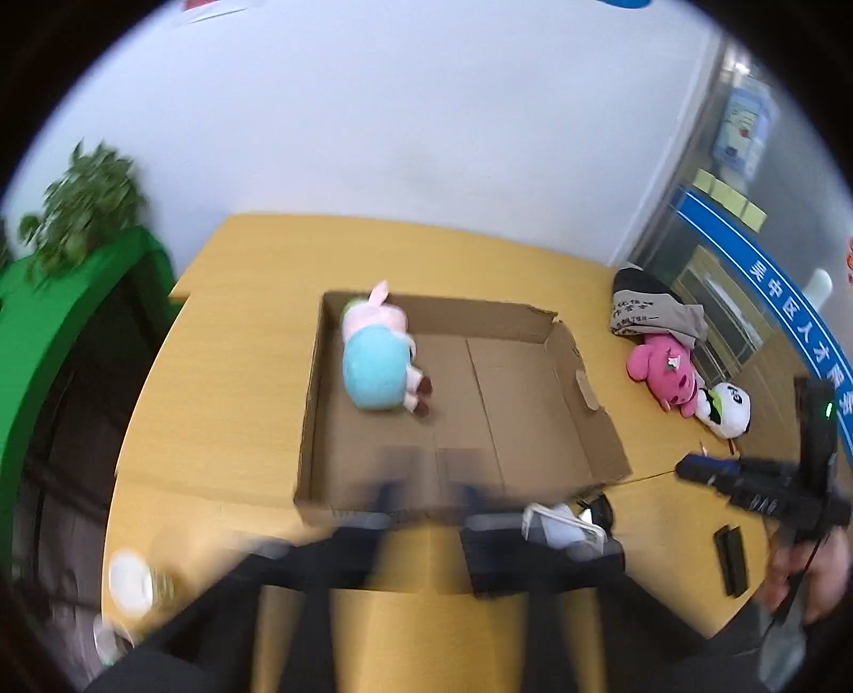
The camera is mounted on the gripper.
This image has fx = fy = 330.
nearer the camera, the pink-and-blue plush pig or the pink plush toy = the pink-and-blue plush pig
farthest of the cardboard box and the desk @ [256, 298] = the desk
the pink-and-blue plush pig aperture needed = 0.106 meters
